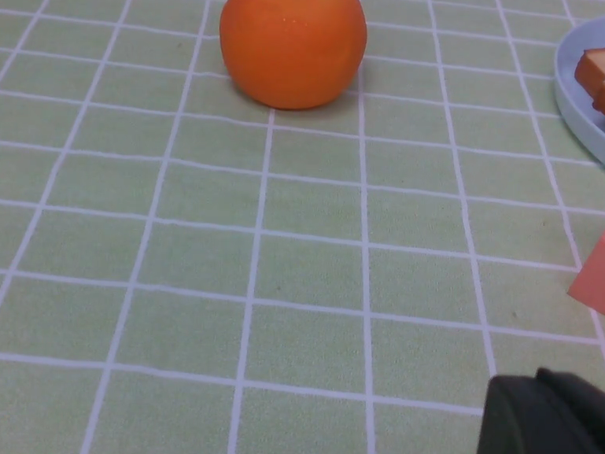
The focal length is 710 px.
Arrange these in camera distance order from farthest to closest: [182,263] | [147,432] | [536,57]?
[536,57]
[182,263]
[147,432]

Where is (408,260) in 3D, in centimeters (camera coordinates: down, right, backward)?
(1.4, 4.5, -30.4)

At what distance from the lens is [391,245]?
309 millimetres

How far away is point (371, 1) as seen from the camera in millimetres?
465

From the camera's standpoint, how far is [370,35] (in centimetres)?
43.3

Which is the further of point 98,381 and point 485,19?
point 485,19

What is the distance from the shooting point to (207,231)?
0.981ft

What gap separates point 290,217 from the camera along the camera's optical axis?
313 mm

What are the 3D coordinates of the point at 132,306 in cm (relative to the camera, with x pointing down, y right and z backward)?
(3.0, -6.4, -26.5)

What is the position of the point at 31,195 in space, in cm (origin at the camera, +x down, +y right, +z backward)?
(-1.4, -11.6, -30.0)

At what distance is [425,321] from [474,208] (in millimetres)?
77

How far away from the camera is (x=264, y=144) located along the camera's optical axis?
1.135 ft

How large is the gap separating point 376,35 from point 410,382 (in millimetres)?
245

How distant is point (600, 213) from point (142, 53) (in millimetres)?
248

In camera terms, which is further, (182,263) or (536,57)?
(536,57)

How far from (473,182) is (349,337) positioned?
119mm

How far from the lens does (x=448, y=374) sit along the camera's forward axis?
26.5cm

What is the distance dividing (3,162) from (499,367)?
0.742 ft

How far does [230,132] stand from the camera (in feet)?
1.15

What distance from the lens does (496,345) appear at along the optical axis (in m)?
0.28

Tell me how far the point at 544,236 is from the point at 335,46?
13.0 centimetres

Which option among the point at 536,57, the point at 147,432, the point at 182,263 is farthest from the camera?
the point at 536,57

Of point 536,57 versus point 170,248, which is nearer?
point 170,248
